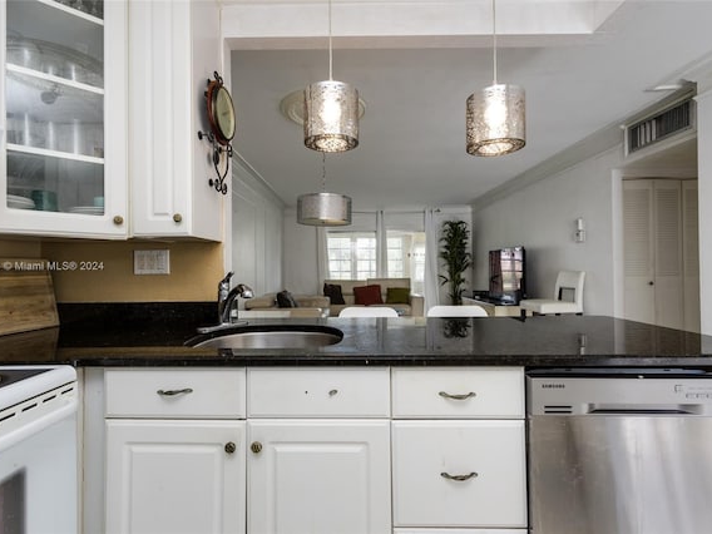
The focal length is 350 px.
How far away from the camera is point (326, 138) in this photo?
1.61 meters

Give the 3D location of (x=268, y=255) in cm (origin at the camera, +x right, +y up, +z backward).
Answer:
(-157, 21, -626)

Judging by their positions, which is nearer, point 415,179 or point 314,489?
point 314,489

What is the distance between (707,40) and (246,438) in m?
3.24

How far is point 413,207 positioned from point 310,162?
3.64 metres

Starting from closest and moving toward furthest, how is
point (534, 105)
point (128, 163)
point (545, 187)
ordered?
point (128, 163)
point (534, 105)
point (545, 187)

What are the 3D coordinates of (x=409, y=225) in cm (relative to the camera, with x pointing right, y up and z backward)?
(116, 92, -780)

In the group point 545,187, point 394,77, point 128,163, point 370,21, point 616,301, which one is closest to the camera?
point 128,163

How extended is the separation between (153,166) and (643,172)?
441cm

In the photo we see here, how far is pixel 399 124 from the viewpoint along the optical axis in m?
3.36

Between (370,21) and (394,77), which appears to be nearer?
(370,21)

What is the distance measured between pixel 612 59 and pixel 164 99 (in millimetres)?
2705

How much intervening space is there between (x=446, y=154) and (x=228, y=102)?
10.4 ft

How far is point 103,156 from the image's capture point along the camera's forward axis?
1.32 meters

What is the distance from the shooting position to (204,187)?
4.91 feet

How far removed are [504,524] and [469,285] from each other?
6992 mm

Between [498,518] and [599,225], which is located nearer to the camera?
[498,518]

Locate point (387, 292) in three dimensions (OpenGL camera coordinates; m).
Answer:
(0.61, -0.49, -6.86)

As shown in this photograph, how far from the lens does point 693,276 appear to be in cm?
372

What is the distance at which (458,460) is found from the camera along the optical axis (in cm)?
106

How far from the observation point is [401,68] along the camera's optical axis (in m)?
2.40

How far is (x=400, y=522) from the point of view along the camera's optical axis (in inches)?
41.7

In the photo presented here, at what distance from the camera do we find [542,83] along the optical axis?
2648 mm
